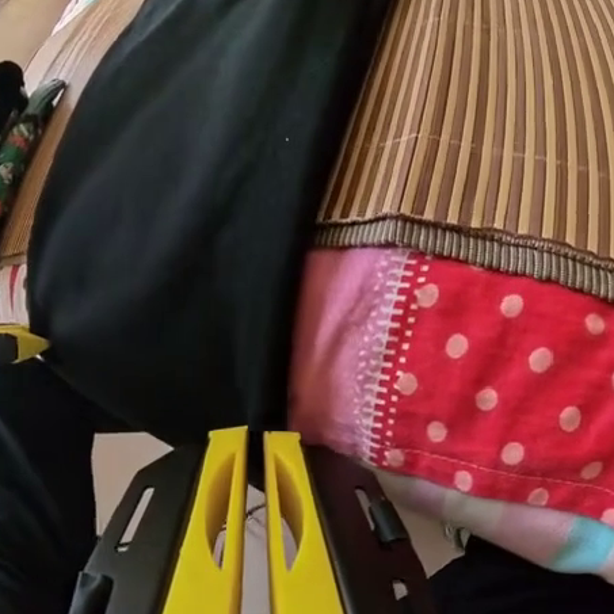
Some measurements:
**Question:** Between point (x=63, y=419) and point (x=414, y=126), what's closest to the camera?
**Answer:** Point (x=414, y=126)

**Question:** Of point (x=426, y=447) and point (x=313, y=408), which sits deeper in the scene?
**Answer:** Point (x=313, y=408)

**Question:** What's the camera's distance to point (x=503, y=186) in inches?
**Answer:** 7 inches

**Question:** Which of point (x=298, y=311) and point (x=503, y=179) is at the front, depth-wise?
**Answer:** Point (x=503, y=179)

